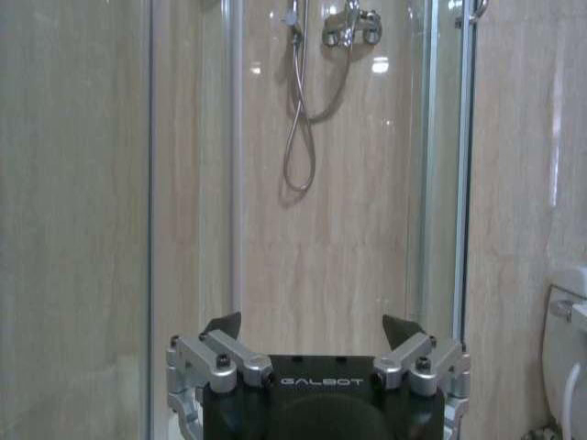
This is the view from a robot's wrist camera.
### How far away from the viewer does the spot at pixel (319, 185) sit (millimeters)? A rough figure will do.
Around 1108 millimetres.

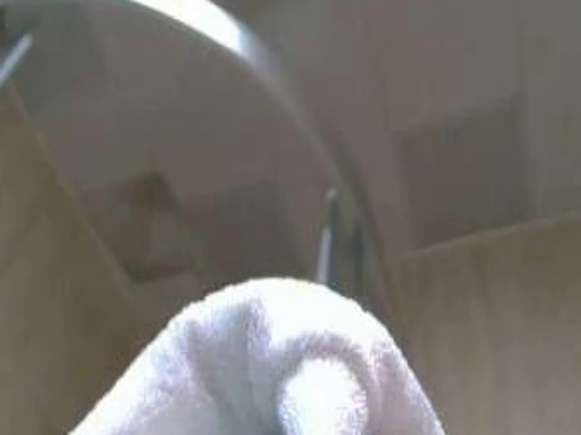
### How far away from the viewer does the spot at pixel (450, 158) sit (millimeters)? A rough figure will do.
Around 1407 millimetres.

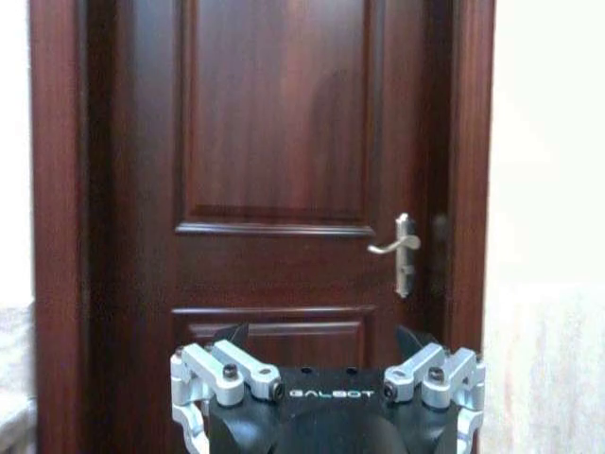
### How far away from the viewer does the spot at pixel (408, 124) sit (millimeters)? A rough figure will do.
Around 731 millimetres.

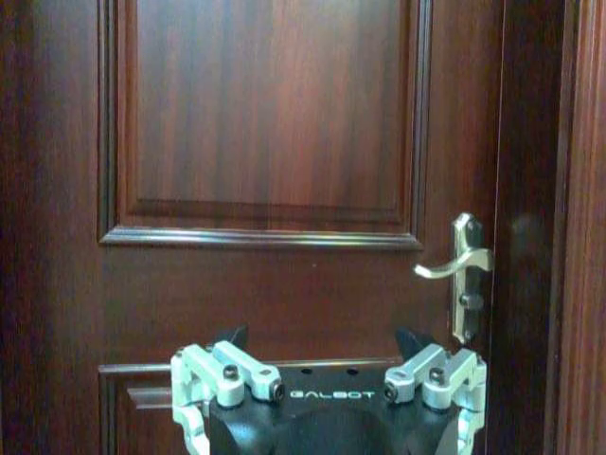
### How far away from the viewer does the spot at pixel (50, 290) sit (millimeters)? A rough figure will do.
Around 403 millimetres.

